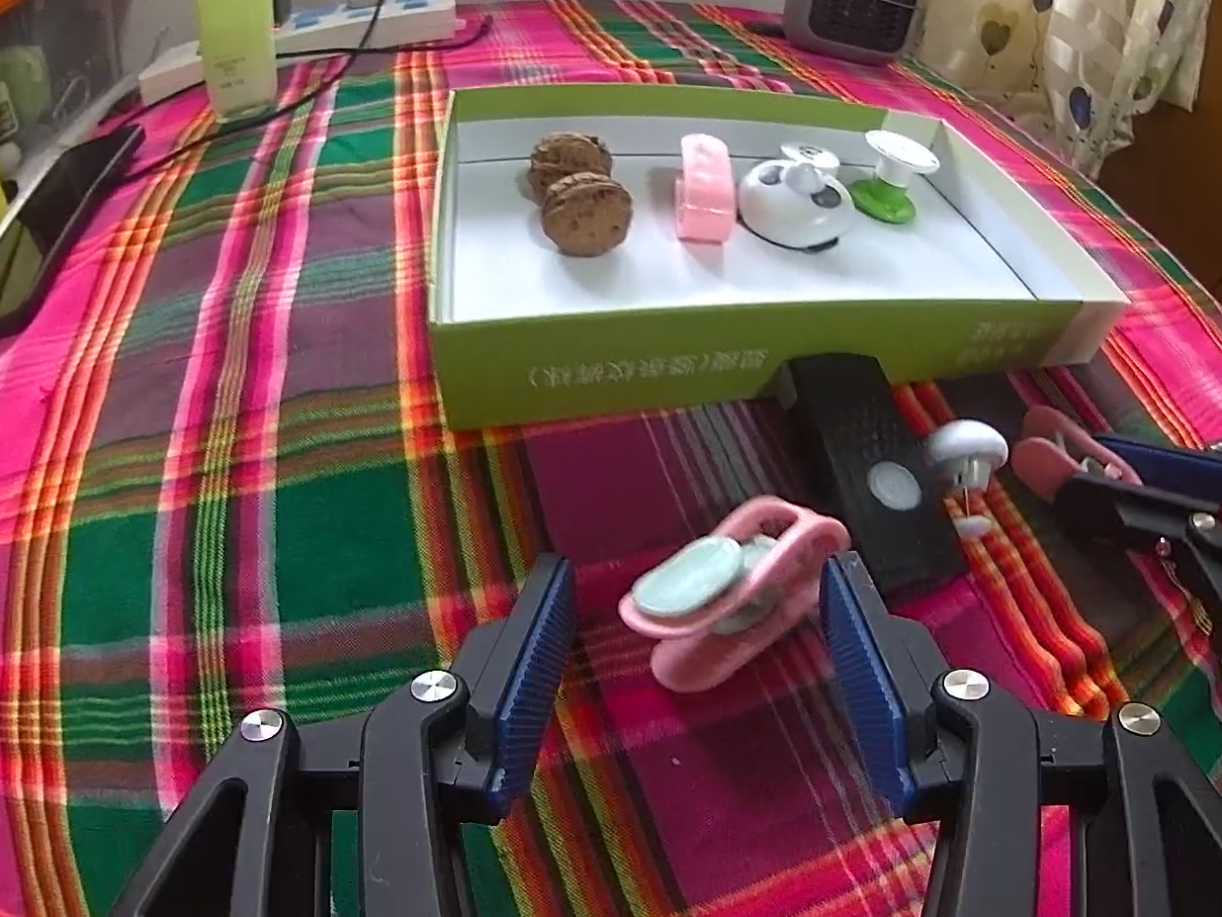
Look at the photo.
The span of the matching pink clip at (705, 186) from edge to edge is 2.1 cm.
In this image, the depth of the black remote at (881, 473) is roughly 13.5 cm.
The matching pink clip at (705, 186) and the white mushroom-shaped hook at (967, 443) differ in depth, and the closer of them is the white mushroom-shaped hook.
